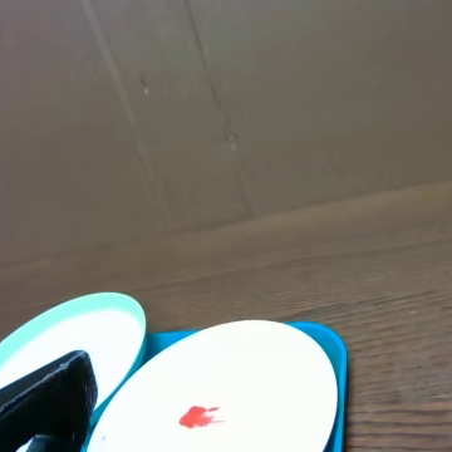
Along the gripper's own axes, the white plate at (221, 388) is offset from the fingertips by 55 mm to the left, 186 mm down and 172 mm forward.
